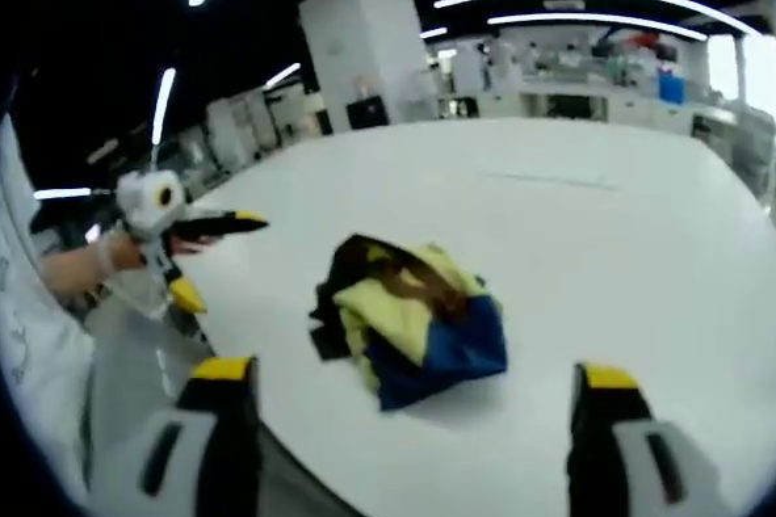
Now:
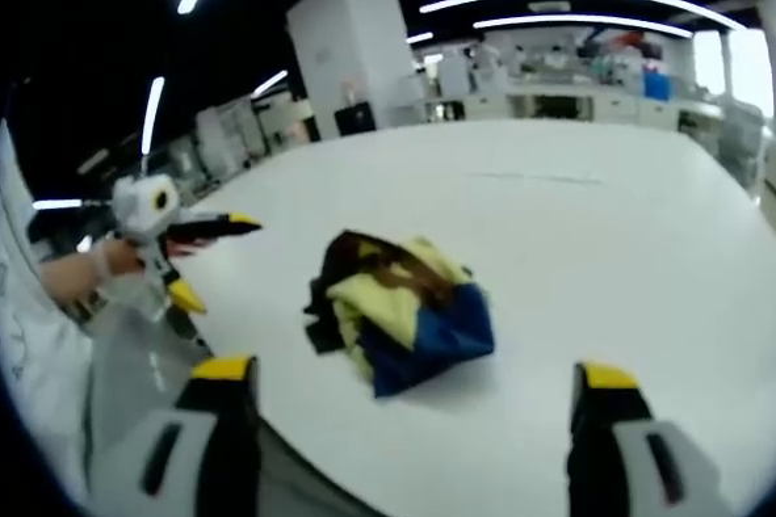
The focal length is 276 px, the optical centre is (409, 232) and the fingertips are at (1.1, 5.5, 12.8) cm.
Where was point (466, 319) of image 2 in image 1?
[478, 335]
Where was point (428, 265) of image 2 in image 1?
[440, 275]
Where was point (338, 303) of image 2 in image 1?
[344, 311]
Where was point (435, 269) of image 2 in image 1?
[447, 279]
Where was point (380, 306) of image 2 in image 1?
[388, 317]
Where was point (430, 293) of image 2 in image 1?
[441, 304]
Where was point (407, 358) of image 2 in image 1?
[415, 373]
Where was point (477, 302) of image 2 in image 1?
[490, 316]
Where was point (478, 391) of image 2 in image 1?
[489, 410]
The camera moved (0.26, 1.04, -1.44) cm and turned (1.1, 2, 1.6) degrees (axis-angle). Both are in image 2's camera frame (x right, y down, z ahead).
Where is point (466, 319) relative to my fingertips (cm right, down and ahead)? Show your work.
Same point in image 1: (478, 335)
Lens distortion: too large to triangulate
Depth by eye: about 21.0 cm
Right of the camera: about 4.5 cm
Down from the camera: about 7.0 cm
Offset = (right, down, depth) - fingertips = (4.5, 7.0, 21.0) - (1.1, 5.5, 12.8) = (3.4, 1.5, 8.2) cm
If I closed now, would that point be between the fingertips? no
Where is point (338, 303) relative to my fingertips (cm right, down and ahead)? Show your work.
Same point in image 1: (344, 311)
Lens distortion: small
Without the rotation = (344, 311) rotated by (-1.1, -2, -1.6) degrees = (336, 319)
Disparity in y = 319 - 303 = 16 px
Pixels from centre = 319 - 232 = 87 px
Depth = (focal length * move down - pixels from centre * move ahead) / disparity = (276 * 1.04 - 87 * (-1.44)) / 16 = (287.04 - (-125.28)) / 16 = 412.32 / 16 = 25.8 cm
Right of the camera: about -7.0 cm
Down from the camera: about 7.0 cm
Offset = (right, down, depth) - fingertips = (-7.0, 7.0, 25.8) - (1.1, 5.5, 12.8) = (-8.1, 1.5, 13.0) cm
If I closed now, would that point be between the fingertips? no
